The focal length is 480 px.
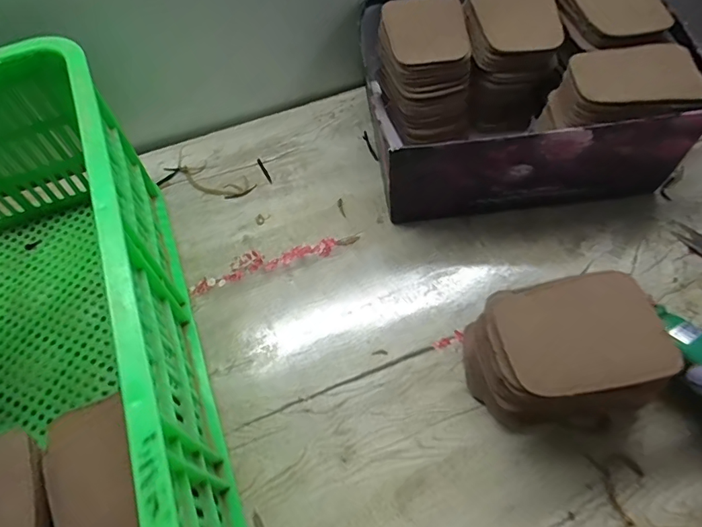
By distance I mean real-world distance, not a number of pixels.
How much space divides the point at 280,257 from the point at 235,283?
5.8cm

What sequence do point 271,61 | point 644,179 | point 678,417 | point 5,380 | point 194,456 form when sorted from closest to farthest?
point 194,456
point 678,417
point 5,380
point 644,179
point 271,61

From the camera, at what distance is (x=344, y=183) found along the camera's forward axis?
1.901ft

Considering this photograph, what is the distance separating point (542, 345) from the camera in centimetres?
37.0

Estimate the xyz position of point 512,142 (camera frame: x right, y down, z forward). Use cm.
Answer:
(14.8, -11.2, 44.1)

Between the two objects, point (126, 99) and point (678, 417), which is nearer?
point (678, 417)

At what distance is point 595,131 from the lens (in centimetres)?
44.4

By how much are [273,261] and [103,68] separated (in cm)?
50.2

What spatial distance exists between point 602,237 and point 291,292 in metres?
0.34

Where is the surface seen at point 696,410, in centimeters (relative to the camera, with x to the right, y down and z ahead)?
(28.3, 12.0, 39.5)

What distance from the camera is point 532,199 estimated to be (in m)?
0.53

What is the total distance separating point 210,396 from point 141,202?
8.35 inches

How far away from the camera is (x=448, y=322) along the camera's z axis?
1.593 ft

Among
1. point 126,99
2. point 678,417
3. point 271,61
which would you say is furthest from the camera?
point 126,99

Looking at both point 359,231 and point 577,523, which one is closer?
point 577,523

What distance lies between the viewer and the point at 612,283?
389mm

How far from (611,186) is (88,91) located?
526 millimetres

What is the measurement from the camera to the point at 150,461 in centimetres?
23.6

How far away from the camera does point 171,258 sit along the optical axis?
52.8 centimetres

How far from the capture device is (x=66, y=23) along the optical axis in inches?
28.49

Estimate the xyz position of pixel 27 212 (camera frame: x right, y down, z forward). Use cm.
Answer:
(-39.9, -6.3, 57.8)

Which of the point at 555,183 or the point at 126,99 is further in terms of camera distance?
the point at 126,99

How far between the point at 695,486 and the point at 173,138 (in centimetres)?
83.6
